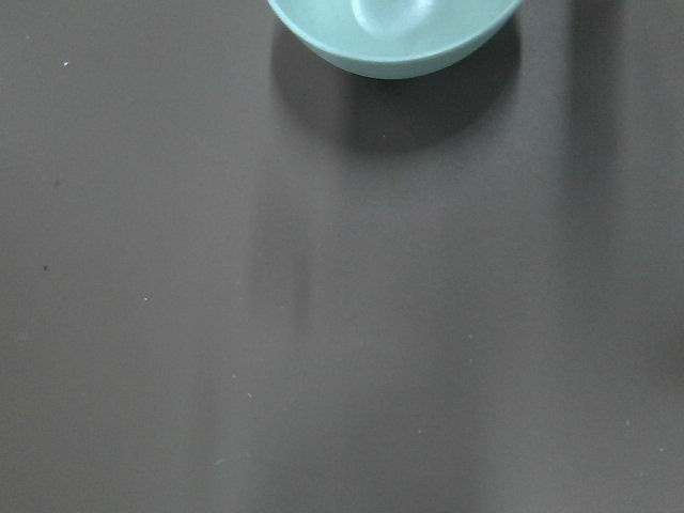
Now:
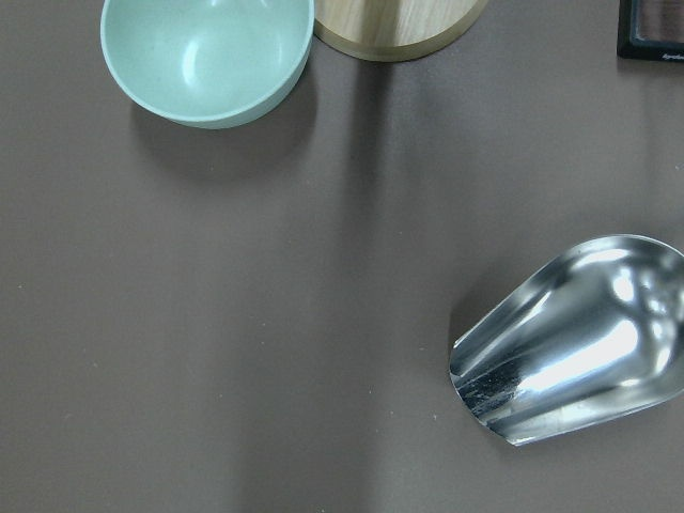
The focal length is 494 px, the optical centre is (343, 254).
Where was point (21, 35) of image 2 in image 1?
out of view
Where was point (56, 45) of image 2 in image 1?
out of view
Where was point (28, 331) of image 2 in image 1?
[158, 355]
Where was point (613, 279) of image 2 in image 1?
out of view
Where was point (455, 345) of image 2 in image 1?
out of view
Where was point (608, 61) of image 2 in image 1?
out of view
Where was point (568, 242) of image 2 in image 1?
out of view
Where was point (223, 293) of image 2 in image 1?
[411, 297]
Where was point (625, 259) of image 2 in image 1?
out of view
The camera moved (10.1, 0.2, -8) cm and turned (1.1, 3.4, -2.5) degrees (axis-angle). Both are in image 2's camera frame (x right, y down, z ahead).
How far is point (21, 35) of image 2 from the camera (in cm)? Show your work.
Match in image 1: out of view, so can't triangulate
Depth ≈ 37.6 cm
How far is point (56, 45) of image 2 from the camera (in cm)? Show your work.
Match in image 1: out of view, so can't triangulate
Depth ≈ 37.2 cm
